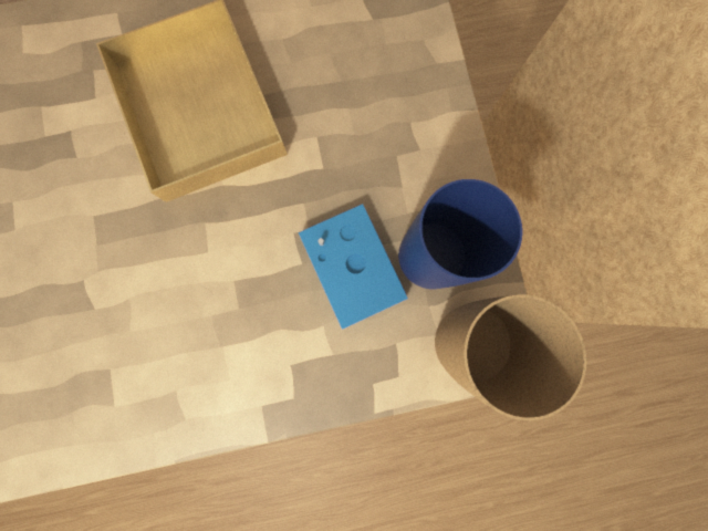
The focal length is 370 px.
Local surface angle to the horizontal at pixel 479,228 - 89 deg
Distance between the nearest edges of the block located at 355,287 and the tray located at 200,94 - 10 centimeters
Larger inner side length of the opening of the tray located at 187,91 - 19 centimeters
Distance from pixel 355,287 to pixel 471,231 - 14 centimeters
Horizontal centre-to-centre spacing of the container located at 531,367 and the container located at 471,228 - 11 centimeters
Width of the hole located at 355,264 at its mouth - 2 centimeters
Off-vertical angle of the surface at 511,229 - 0 deg
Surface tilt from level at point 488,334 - 0 deg
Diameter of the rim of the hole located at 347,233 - 2 centimeters
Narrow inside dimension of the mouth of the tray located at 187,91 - 15 centimeters
